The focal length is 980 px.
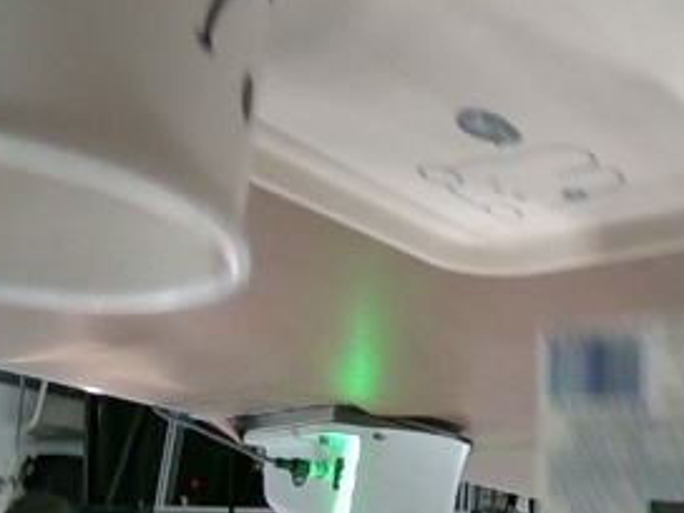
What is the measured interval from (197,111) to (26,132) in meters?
0.031

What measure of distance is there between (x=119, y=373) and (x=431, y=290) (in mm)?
351

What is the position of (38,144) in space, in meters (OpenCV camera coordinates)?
(-0.044, -0.017, 0.146)

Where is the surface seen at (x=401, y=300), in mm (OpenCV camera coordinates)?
(31, 22, 510)

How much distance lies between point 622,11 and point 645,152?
0.086 meters

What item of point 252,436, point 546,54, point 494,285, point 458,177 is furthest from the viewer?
point 252,436

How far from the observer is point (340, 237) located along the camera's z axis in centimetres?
42.7

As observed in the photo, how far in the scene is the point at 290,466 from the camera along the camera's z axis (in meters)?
0.890

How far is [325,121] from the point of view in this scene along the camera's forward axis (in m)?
0.323

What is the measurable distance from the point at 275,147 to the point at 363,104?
49mm

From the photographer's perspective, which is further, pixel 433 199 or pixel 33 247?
pixel 433 199

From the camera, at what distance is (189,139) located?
0.538 ft

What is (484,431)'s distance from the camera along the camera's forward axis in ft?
2.883

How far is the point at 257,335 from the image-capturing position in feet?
1.989

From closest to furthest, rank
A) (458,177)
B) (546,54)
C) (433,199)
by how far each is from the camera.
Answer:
1. (546,54)
2. (458,177)
3. (433,199)

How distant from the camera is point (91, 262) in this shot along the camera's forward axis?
216mm

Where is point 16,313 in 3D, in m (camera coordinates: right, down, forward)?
(-0.196, 0.033, 0.609)

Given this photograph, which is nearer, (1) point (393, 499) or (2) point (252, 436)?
(1) point (393, 499)

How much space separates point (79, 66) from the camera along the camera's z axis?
15.5 centimetres

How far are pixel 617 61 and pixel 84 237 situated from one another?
0.153 meters

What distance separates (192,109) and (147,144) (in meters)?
0.013

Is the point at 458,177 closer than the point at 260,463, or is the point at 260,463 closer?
the point at 458,177

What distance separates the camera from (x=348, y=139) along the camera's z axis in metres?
0.334
